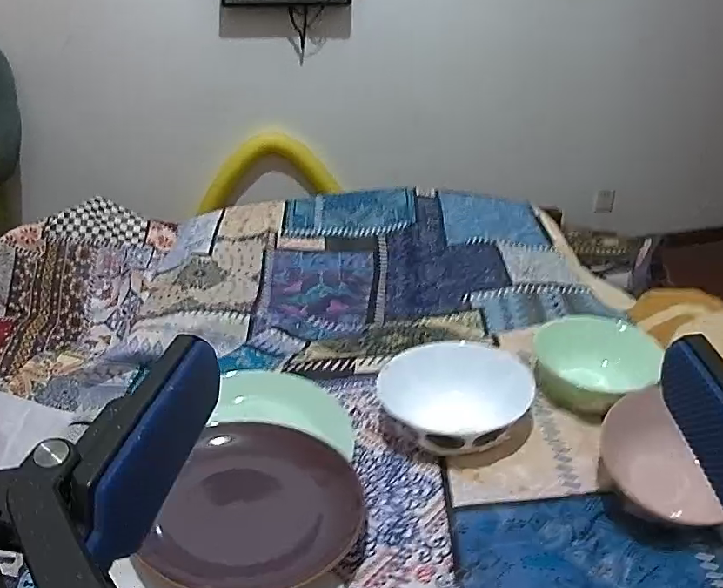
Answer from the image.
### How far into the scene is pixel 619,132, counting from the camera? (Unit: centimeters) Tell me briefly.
The camera sees pixel 619,132 at a depth of 181.8 cm.

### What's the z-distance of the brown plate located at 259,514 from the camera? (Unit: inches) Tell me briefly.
The distance from the camera to the brown plate located at 259,514 is 15.9 in.

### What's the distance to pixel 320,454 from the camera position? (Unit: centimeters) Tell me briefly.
From where the picture was taken, pixel 320,454 is about 44.5 cm away.

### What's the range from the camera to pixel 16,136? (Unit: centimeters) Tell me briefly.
Pixel 16,136 appears at a camera distance of 142.2 cm.

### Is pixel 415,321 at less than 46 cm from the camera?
no

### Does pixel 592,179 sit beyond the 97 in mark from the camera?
no

